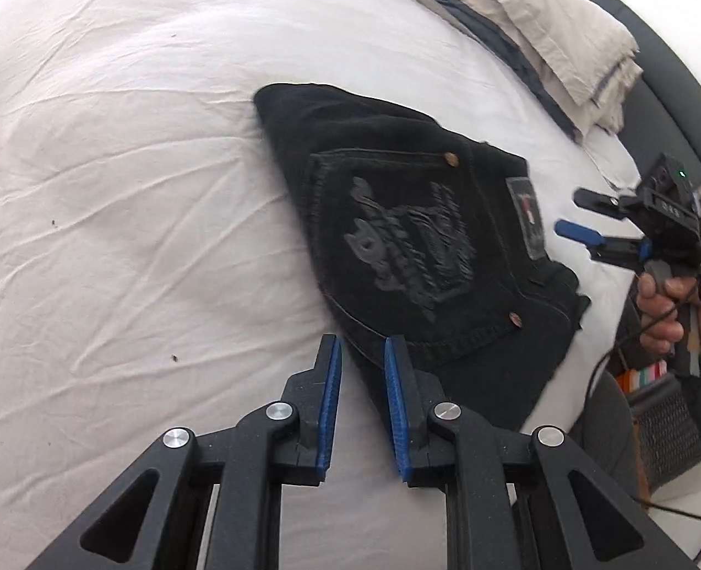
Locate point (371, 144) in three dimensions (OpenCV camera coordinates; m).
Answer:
(0.013, -0.085, 0.195)

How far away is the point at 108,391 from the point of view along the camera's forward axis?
105 millimetres

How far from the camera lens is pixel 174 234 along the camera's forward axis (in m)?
0.154

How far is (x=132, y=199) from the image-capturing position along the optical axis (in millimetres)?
148

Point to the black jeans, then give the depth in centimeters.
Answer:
(414, 229), 19.2 centimeters

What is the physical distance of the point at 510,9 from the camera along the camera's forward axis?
678 mm

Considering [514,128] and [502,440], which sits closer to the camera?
[502,440]

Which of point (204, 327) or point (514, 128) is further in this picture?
point (514, 128)

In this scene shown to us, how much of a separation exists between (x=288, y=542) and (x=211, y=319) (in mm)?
104

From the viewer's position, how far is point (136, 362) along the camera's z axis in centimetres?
11.7

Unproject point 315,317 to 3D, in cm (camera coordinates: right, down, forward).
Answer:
(-1.8, 1.6, 16.9)

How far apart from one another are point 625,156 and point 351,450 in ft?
4.986

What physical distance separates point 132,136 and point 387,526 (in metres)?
0.250

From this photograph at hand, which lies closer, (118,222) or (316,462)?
(316,462)

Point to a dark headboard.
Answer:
[675, 107]

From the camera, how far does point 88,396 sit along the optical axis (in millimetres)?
99

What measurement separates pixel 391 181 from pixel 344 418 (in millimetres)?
133

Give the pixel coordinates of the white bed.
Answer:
(97, 189)

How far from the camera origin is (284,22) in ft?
0.921

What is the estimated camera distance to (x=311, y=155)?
0.179 meters
